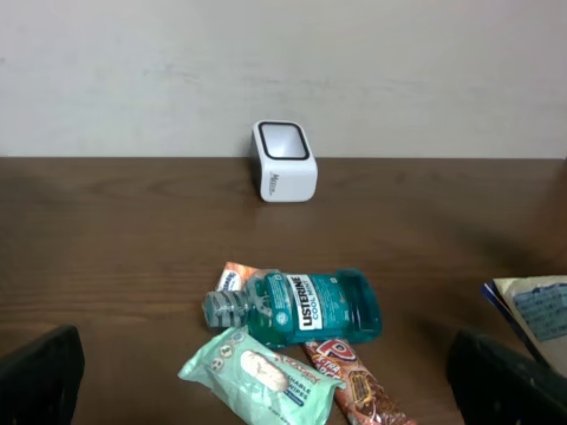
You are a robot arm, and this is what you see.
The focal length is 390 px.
[request] The point at (384, 24) to the point at (513, 203), how far? Use centimetres. Number only.
[reply] 40.1
[request] Depth reading at the point at (520, 326)? Use centimetres. Number only.
[reply] 29.0
[request] Figure out the depth difference between the point at (269, 169) and the closer point at (156, 357)
Use centimetres. Number only.
[reply] 20.8
[request] is the point at (445, 272) more distant from the lens than the point at (497, 80)
Answer yes or no.
[reply] no
[request] What distance separates the point at (497, 80) from the point at (156, 357)? Use centimetres. Number only.
[reply] 78.9
[request] The point at (513, 203) closer than 99 centimetres to the lens? Answer yes or no.
[reply] yes
[request] Depth to the point at (384, 24), please. Use centimetres. Number only.
[reply] 63.9
